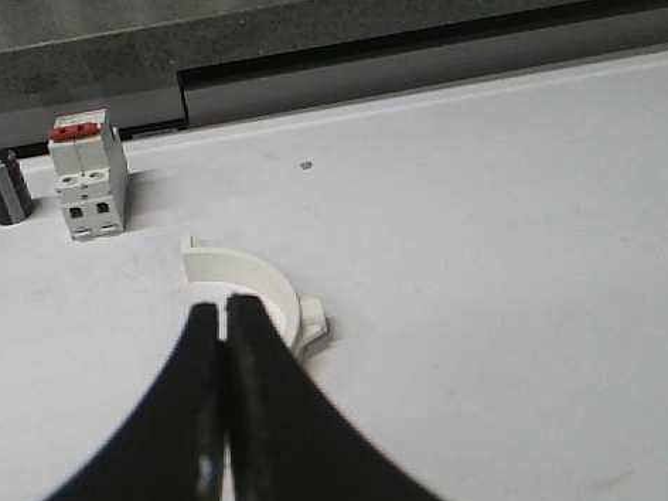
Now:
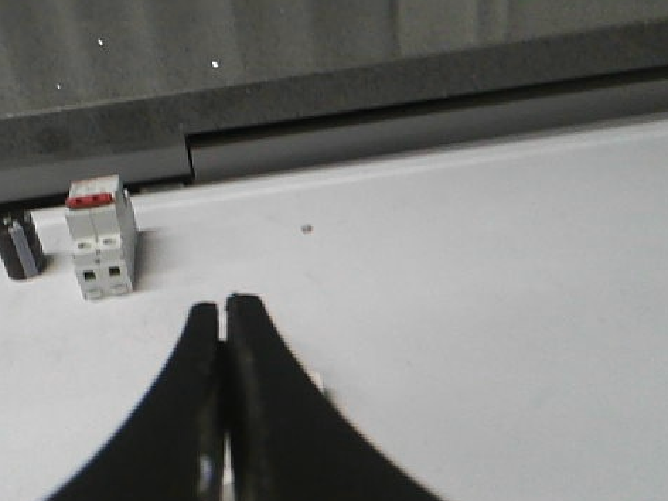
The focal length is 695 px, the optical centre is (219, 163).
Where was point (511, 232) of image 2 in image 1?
[523, 159]
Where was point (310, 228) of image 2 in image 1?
[310, 164]
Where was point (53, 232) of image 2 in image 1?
[41, 178]
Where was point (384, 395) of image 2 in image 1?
[388, 320]
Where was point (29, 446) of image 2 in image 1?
[11, 381]
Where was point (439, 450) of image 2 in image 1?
[449, 371]
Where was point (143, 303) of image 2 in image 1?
[133, 241]
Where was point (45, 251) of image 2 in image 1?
[33, 196]
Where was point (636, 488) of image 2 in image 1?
[665, 403]
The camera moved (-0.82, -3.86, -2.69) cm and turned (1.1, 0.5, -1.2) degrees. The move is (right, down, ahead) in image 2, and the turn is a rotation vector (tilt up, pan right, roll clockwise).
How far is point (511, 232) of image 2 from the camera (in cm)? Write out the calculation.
Same point in image 1: (523, 159)
Lens distortion: small
Without the rotation = (523, 159) rotated by (-1.1, -0.5, 1.2) degrees = (516, 179)
Shift in y = 179 - 232 = -53 px
Pixels from centre = 179 - 163 = 16 px
Depth = (focal length × move down - pixels from centre × move ahead) / shift = (695 × (-3.86) - 16 × (-2.69)) / (-53) = (-2682.7 - (-43.04)) / (-53) = -2639.66 / (-53) = 49.8 cm
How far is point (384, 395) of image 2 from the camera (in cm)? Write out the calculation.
Same point in image 1: (388, 320)
Lens distortion: small
Without the rotation = (388, 320) rotated by (-1.1, -0.5, 1.2) degrees = (379, 337)
Shift in y = 337 - 395 = -58 px
Pixels from centre = 337 - 163 = 174 px
Depth = (focal length × move down - pixels from centre × move ahead) / shift = (695 × (-3.86) - 174 × (-2.69)) / (-58) = (-2682.7 - (-468.06)) / (-58) = -2214.64 / (-58) = 38.2 cm
